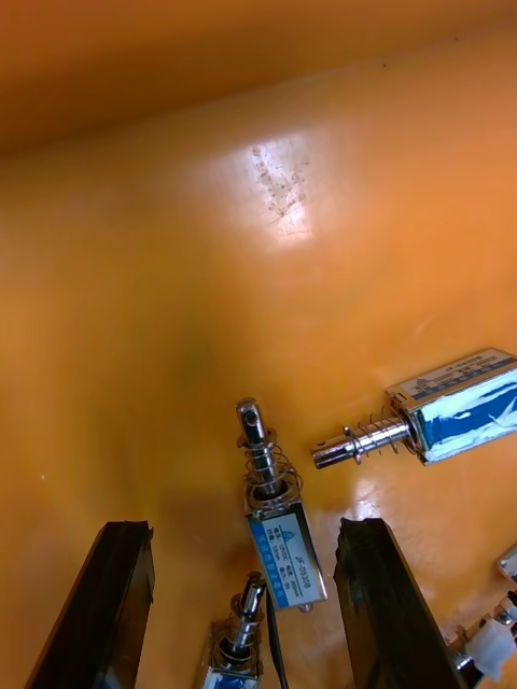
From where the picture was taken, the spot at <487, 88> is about 9 centimeters away.
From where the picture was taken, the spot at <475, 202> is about 10 centimeters away.
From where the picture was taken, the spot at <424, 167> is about 10 centimeters away.
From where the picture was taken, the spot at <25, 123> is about 8 centimeters away.
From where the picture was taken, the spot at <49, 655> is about 7 centimeters away.
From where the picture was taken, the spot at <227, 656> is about 11 centimeters away.
